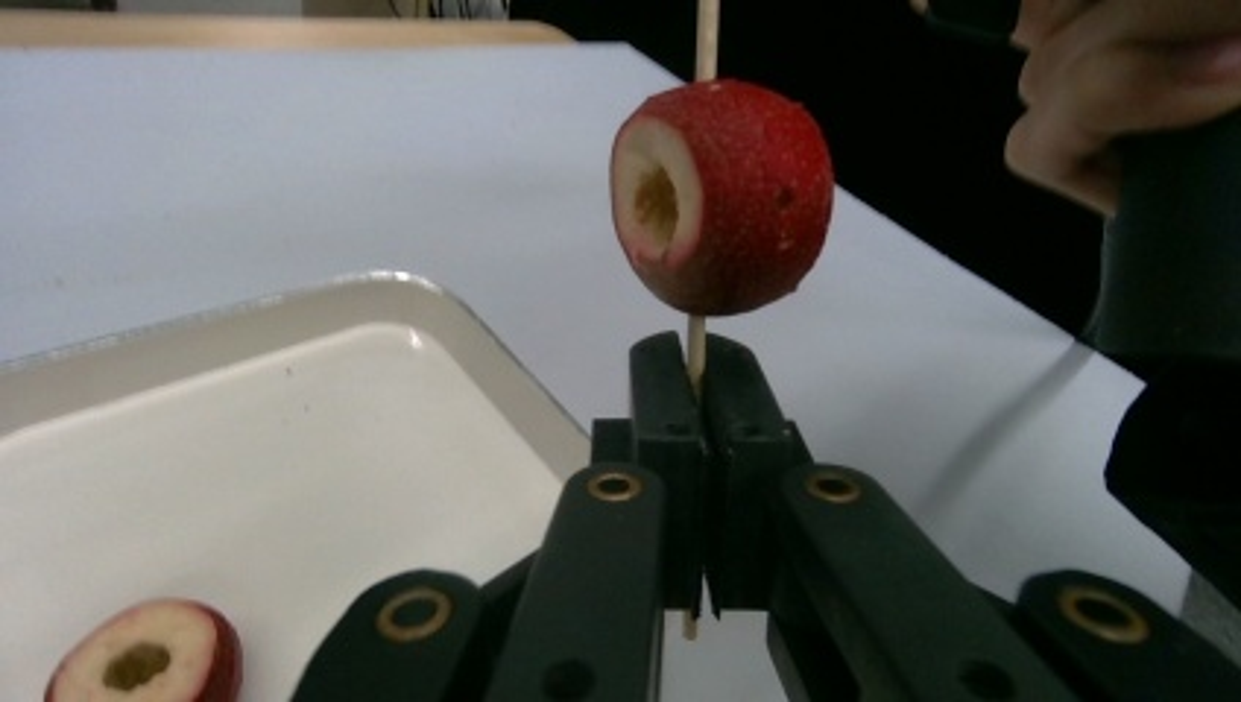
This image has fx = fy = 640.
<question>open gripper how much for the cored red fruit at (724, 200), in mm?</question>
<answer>30 mm</answer>
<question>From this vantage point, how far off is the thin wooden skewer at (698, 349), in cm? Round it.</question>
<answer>9 cm</answer>
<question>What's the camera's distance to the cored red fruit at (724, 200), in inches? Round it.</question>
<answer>3 in</answer>
